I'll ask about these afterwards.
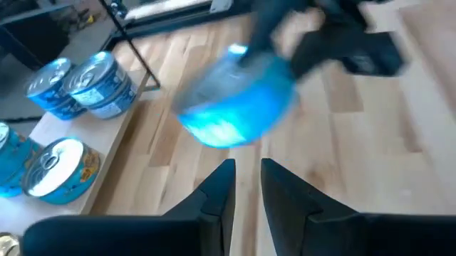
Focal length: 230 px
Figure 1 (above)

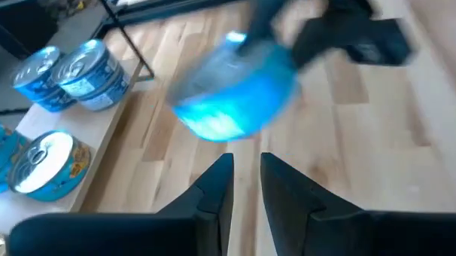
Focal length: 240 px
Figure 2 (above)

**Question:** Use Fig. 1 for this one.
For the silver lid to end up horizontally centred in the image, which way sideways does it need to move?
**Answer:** right

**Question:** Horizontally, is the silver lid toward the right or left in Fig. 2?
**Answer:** left

